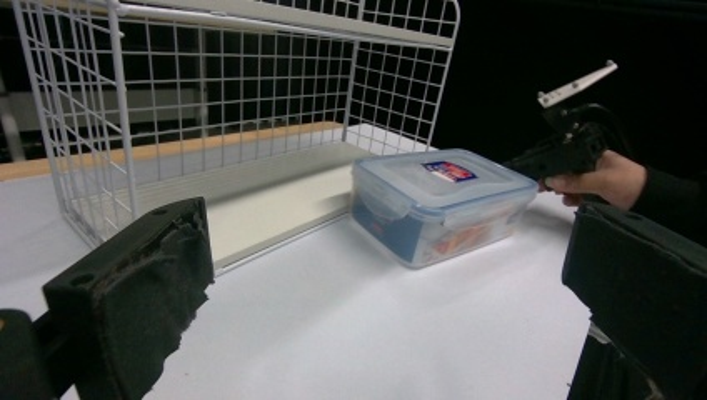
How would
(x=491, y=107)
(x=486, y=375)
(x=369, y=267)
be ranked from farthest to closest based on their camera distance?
(x=491, y=107)
(x=369, y=267)
(x=486, y=375)

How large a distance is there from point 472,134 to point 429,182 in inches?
40.38

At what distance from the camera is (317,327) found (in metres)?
0.260

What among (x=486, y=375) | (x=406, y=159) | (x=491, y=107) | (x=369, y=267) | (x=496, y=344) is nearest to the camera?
(x=486, y=375)

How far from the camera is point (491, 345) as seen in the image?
0.883ft

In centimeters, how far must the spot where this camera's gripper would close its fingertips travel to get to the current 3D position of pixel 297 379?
15.4

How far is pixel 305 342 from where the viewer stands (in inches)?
9.69

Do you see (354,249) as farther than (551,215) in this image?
No

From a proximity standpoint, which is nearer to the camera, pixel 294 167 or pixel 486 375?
pixel 486 375

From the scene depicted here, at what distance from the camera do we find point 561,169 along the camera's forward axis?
0.412 m

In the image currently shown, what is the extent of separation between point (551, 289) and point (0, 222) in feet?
1.639

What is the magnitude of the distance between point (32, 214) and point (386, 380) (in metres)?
0.344

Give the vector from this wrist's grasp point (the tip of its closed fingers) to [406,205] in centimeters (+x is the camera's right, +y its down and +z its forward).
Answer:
(3.7, -0.3, 20.6)

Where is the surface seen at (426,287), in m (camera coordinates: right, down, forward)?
(0.064, 0.077, 0.321)

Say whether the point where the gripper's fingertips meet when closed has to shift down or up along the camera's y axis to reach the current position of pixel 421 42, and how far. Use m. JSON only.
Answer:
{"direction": "up", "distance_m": 0.186}

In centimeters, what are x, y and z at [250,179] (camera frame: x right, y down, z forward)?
(-12.2, -2.5, 43.0)

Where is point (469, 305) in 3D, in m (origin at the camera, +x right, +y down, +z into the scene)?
(0.098, 0.090, 0.307)

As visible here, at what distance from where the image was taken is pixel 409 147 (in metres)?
0.691

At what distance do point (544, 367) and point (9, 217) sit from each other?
1.501 feet

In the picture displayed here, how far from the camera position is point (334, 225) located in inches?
15.33

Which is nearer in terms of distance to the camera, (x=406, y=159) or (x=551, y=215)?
(x=406, y=159)

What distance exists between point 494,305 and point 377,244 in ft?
0.403

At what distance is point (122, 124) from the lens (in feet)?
0.657

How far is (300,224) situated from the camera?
1.175 feet

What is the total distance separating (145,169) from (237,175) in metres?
0.103

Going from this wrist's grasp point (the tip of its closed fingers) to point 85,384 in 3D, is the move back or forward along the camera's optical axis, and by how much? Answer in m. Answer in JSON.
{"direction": "back", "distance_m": 0.055}

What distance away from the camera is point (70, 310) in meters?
0.055
